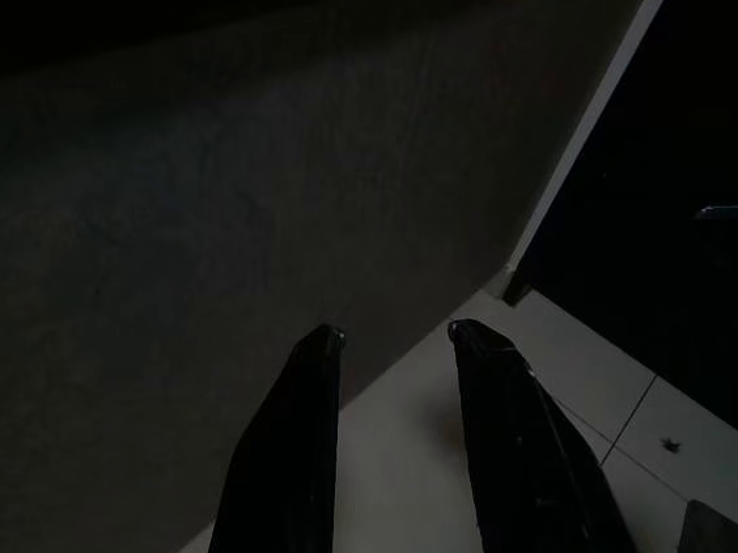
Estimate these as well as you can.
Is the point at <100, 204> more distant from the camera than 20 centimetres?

Yes

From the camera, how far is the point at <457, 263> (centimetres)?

86.2 centimetres

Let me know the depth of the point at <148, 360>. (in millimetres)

385 millimetres

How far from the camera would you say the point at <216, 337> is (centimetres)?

43.7 centimetres

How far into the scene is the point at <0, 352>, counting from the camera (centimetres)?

28.1 centimetres

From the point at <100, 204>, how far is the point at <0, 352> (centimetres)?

9.9 centimetres

